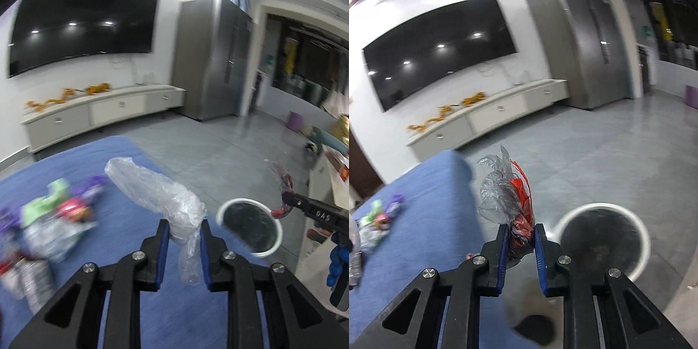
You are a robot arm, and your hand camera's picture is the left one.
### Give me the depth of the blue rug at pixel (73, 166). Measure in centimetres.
Approx. 33.4 centimetres

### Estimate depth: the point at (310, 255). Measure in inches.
Approx. 17.5 inches

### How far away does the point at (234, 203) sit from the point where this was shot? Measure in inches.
Approx. 22.7 inches

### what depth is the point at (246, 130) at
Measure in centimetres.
Approx. 198.9 centimetres

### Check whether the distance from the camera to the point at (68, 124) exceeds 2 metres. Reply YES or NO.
NO

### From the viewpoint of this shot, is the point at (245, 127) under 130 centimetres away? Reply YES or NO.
NO

